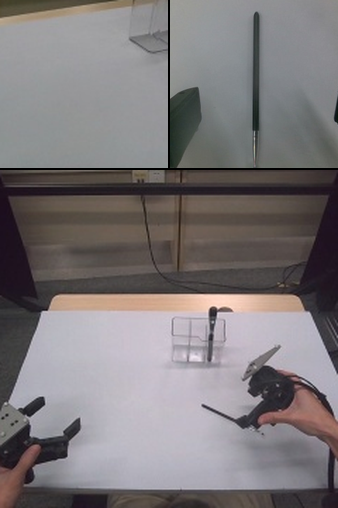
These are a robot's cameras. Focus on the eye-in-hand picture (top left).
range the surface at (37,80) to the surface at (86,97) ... 2.5 inches
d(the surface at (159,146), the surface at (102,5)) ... 18.0 inches
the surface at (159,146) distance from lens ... 9.5 inches
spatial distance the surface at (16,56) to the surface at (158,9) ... 7.6 inches
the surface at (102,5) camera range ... 25.0 inches
